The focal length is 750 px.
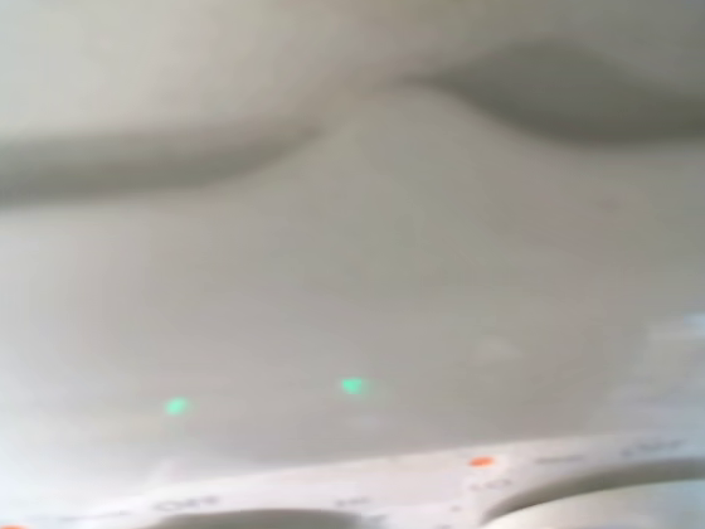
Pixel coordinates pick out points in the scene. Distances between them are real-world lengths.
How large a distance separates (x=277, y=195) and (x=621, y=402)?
0.162ft

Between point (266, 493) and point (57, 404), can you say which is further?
point (266, 493)

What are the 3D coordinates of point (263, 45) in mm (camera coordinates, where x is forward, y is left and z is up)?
(95, 11, 27)

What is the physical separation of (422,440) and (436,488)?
0.085 ft

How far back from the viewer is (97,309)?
8.1 cm

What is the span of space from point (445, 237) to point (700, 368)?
36 millimetres

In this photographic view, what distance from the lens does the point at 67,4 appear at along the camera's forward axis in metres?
0.095

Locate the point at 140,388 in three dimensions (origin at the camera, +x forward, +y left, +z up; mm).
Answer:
(84, 23, -14)

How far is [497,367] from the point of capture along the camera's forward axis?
8.6 cm

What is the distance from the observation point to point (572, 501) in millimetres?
120

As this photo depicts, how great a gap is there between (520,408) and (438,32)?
4.8 centimetres

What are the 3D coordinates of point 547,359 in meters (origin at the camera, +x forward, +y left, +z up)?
(0.086, -0.022, -0.011)

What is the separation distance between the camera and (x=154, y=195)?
0.277 ft

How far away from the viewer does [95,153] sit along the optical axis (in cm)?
9.4

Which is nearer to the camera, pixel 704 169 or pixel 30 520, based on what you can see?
pixel 704 169

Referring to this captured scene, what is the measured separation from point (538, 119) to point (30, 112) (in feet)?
0.206

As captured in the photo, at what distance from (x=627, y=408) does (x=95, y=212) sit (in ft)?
0.223

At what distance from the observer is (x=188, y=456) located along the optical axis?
9.5 centimetres

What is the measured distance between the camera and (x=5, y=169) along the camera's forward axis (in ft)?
0.307

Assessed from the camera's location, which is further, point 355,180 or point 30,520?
point 30,520

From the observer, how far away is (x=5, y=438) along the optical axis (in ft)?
0.285
